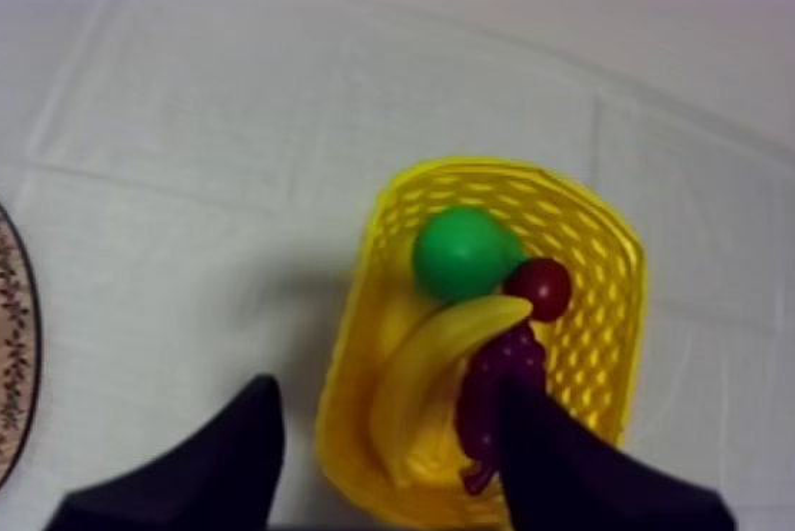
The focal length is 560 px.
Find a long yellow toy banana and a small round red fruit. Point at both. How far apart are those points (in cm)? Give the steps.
Long yellow toy banana: at (433, 361), depth ≈ 34.4 cm
Small round red fruit: at (541, 286), depth ≈ 36.6 cm
Gap in the image plane ≈ 8.6 cm
Depth gap = 36.6 - 34.4 = 2.2 cm
Straight-line distance = sqrt(gap in the image plane^2 + depth gap^2) = sqrt(8.6^2 + 2.2^2) = 8.9 cm
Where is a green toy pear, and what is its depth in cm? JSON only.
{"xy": [463, 254], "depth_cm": 34.8}
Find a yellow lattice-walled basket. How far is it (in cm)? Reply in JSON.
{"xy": [614, 268], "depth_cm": 34.5}
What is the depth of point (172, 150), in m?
0.387
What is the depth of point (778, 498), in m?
0.413
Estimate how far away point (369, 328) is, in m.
0.343
